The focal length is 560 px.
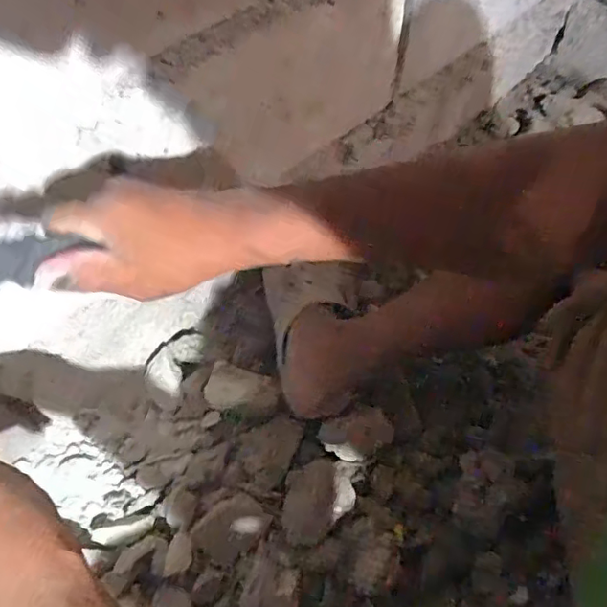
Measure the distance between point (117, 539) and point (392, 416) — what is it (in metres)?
0.347

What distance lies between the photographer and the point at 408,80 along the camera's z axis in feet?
2.533

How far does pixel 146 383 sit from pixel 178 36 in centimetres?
41.1

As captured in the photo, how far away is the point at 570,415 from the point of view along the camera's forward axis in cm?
66.1

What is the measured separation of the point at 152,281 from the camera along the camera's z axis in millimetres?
345

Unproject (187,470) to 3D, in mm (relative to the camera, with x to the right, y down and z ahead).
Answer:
(-137, 197, 665)

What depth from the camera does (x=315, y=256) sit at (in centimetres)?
36.3

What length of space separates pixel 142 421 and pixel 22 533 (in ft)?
1.301

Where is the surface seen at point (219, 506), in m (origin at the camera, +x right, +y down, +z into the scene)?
(-0.094, 0.227, 0.631)

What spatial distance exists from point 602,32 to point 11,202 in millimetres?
1069

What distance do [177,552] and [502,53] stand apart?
894 mm

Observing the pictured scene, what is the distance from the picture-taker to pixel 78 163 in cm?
48.1

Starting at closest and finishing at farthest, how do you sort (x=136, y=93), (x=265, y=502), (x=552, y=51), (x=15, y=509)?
1. (x=15, y=509)
2. (x=136, y=93)
3. (x=265, y=502)
4. (x=552, y=51)

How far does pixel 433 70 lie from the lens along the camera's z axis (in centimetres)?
81.2

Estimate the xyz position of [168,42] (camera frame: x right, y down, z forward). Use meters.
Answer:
(-0.112, -0.217, 0.471)

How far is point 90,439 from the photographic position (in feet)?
2.237

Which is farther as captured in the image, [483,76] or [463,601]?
[483,76]

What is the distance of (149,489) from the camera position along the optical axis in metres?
0.654

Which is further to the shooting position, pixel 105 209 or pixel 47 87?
pixel 47 87

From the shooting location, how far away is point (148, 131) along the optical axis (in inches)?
20.13

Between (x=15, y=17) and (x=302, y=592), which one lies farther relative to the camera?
(x=302, y=592)

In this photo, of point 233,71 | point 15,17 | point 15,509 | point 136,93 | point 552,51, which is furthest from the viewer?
point 552,51

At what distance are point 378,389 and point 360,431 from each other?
0.190ft
